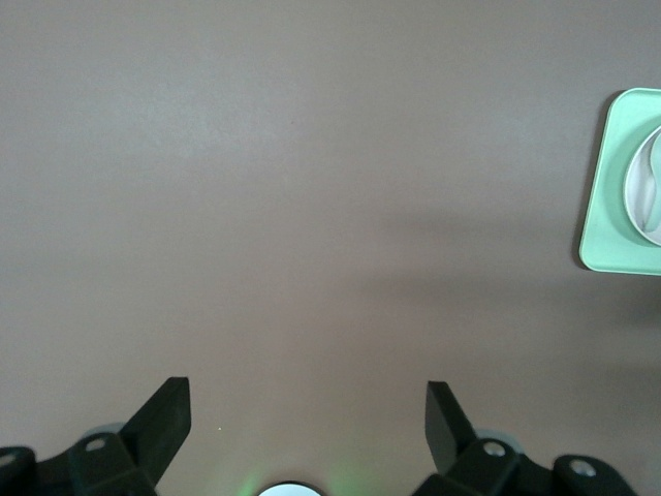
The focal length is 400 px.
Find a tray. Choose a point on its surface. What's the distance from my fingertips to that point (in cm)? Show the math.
Where the fingertips would meet: at (308, 403), depth ≈ 16.4 cm
Tray: at (614, 247), depth ≈ 60.6 cm
Ahead = object depth - fingertip depth = 60.6 - 16.4 = 44.2 cm
Right of the fingertips ≈ 43.9 cm
Down from the fingertips ≈ -7.0 cm
Total distance = sqrt(ahead^2 + right^2 + down^2) = sqrt(44.2^2 + 43.9^2 + (-7.0)^2) = 62.7 cm
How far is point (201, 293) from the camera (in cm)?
62.2
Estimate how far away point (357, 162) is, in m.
0.584
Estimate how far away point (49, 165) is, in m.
0.580
